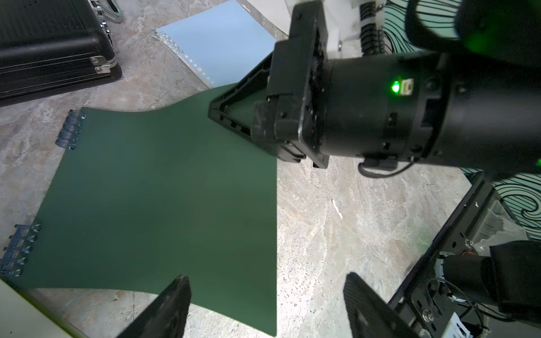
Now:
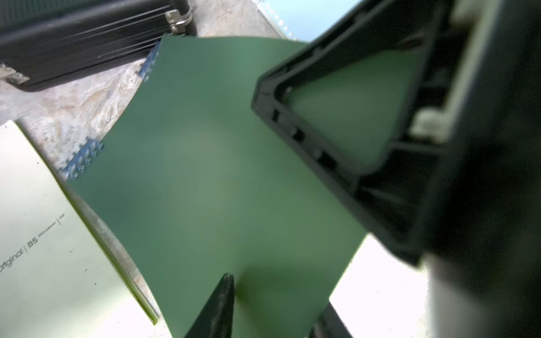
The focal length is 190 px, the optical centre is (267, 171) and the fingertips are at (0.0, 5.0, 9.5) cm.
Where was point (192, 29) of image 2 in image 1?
[117, 70]
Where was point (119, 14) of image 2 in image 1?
[38, 56]
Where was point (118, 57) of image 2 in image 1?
[29, 93]
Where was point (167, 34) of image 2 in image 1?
[91, 74]
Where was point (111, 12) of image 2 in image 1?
[29, 54]
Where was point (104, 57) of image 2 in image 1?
[13, 92]
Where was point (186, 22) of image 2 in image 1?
[111, 65]
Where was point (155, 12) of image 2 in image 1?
[79, 56]
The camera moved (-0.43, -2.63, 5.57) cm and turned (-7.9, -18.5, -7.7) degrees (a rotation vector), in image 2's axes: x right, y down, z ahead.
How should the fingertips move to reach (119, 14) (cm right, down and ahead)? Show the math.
Same point in image 1: (38, 56)
Lens distortion: small
With the camera's turn undone = (38, 56) rotated by (7.9, 18.5, 7.7) degrees = (151, 31)
Disparity in x = 151 - 119 = 32 px
Pixels from centre = 151 - 267 = -116 px
Depth = (focal length * move right - pixels from centre * move ahead) / disparity = (190 * (-0.43) - (-116) * 5.57) / 32 = (-81.7 - (-646.12)) / 32 = 564.42 / 32 = 17.6 cm
Right of the camera ≈ -13.8 cm
Down from the camera ≈ -13.8 cm
From the fingertips = (right, down, depth) - fingertips = (-13.8, -13.8, 17.6) - (0.0, 5.0, 9.5) = (-13.8, -18.8, 8.1) cm
Would closing now pinch that exact spot? no
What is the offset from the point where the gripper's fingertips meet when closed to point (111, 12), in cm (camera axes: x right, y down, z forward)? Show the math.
Same point in image 1: (29, 54)
Lens distortion: small
With the camera's turn undone = (29, 54) rotated by (7.9, 18.5, 7.7) degrees = (145, 30)
Disparity in x = 145 - 111 = 34 px
Pixels from centre = 145 - 267 = -122 px
Depth = (focal length * move right - pixels from centre * move ahead) / disparity = (190 * (-0.43) - (-122) * 5.57) / 34 = (-81.7 - (-679.54)) / 34 = 597.84 / 34 = 17.6 cm
Right of the camera ≈ -14.5 cm
Down from the camera ≈ -14.0 cm
From the fingertips = (right, down, depth) - fingertips = (-14.5, -14.0, 17.6) - (0.0, 5.0, 9.5) = (-14.5, -19.0, 8.1) cm
Would closing now pinch that exact spot? no
